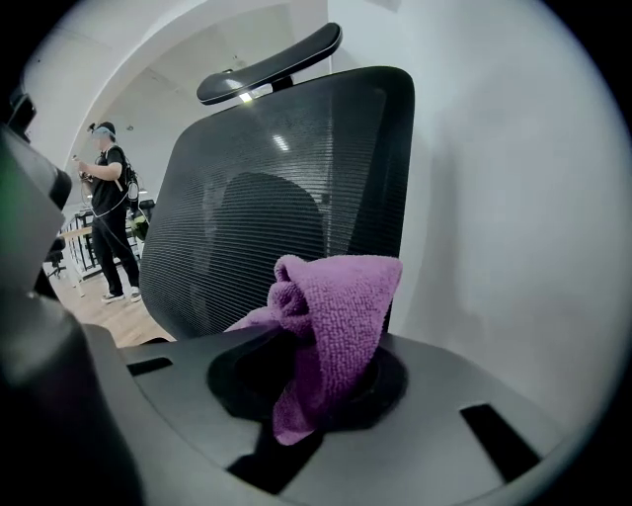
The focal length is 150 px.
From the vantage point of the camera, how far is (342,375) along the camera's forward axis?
2.16 inches

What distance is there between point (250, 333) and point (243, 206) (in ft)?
0.482

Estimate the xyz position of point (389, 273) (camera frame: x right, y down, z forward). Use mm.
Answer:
(44, 14, 78)

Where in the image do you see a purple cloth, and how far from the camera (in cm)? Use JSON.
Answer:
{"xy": [336, 306], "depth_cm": 6.5}

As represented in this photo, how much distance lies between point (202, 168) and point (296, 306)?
28.1 centimetres

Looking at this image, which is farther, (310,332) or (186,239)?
(186,239)

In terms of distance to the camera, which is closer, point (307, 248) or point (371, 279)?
point (371, 279)

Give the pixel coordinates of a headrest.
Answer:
(273, 64)

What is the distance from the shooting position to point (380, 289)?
7.2cm

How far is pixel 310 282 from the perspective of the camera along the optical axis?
75 mm

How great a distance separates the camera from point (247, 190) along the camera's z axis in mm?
169

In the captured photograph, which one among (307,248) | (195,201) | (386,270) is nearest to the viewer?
(386,270)

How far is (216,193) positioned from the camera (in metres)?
0.183

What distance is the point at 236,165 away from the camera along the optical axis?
0.183 meters

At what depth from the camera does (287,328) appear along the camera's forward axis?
0.076 metres

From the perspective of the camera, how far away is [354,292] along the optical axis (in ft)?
0.225

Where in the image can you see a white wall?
[513, 197]

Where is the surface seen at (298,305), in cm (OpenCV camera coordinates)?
(-0.8, 3.2, 8.0)

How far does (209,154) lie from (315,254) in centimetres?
26.6

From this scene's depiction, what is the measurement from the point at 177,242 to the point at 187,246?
3.3cm
